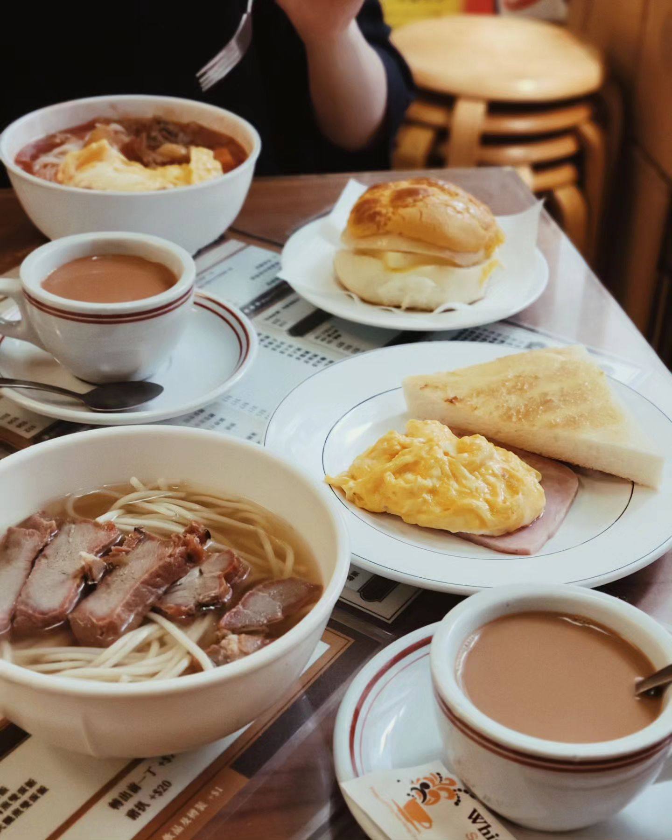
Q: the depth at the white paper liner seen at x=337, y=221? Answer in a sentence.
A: The white paper liner seen at x=337, y=221 appears at a camera distance of 0.924 m.
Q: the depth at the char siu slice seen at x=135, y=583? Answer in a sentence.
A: The char siu slice seen at x=135, y=583 appears at a camera distance of 0.577 m.
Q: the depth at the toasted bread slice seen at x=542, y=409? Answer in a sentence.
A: The toasted bread slice seen at x=542, y=409 appears at a camera distance of 0.726 m.
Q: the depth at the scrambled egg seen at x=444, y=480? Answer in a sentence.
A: The scrambled egg seen at x=444, y=480 appears at a camera distance of 0.671 m.
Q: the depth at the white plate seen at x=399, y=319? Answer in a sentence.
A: The white plate seen at x=399, y=319 appears at a camera distance of 0.826 m.
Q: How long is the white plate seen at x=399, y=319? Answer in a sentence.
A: Tip to tip, the white plate seen at x=399, y=319 measures about 0.151 m.
